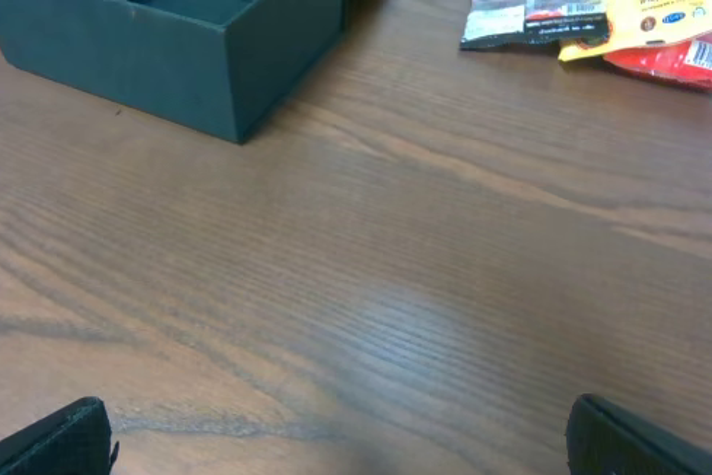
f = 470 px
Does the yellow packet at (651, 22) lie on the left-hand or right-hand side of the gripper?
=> right
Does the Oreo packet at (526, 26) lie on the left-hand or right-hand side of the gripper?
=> right
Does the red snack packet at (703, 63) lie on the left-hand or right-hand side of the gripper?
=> right
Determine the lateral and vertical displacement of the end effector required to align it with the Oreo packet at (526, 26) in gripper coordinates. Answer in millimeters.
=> 159 right, 86 up
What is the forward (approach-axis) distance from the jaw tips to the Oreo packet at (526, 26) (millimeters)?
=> 364
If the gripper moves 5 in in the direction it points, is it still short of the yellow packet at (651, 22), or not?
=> Yes.
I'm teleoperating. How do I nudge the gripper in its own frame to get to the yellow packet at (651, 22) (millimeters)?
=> 247 right, 88 up, 338 forward
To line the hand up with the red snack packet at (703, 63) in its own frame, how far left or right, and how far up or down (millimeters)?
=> 281 right, 59 up
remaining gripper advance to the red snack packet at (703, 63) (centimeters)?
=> 31.7
